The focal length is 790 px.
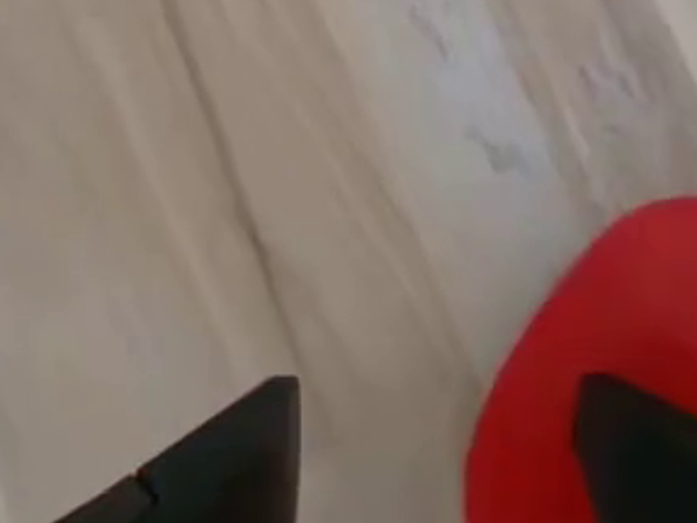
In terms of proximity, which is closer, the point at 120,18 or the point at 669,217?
the point at 669,217

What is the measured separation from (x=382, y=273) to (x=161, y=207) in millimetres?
37

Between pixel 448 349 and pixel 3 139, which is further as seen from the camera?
pixel 3 139

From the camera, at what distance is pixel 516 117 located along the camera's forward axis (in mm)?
107

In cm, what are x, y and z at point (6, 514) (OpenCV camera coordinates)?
(-5.8, 4.3, 13.2)

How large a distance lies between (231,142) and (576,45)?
2.05 inches

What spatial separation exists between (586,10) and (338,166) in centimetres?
4.0

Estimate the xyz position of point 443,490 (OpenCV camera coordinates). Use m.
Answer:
(0.013, 0.032, 0.110)

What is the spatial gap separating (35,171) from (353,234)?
57 mm

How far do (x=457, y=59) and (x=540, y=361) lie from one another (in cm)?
4.3

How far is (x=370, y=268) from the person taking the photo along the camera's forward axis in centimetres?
11.3

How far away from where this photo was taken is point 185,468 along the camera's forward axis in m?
0.07

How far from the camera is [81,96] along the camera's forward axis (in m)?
0.13

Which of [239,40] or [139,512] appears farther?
[239,40]

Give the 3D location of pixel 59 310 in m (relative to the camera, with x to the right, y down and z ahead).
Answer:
(-0.047, 0.008, 0.129)

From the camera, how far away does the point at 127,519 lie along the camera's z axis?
6.5cm

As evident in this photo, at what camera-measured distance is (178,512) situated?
0.07 m

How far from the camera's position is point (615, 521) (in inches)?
3.64

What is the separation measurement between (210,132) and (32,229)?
1.42 inches

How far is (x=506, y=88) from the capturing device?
0.353ft

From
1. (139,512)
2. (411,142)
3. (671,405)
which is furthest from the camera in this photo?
(411,142)

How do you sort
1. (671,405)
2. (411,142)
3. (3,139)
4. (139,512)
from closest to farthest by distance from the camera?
(139,512) → (671,405) → (411,142) → (3,139)

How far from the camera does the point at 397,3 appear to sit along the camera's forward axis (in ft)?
0.37
